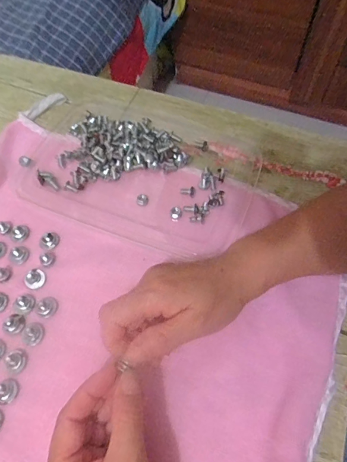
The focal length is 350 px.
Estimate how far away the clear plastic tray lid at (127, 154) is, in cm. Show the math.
Opposite edges: (23, 115), (252, 201)
Real span ≈ 26.4 cm
Apparent span = √((252 − 23)² + (201 − 115)²) = 245 px
Depth = focal length × real span / apparent span = 350 × 26.4 / 245 = 37.7 cm
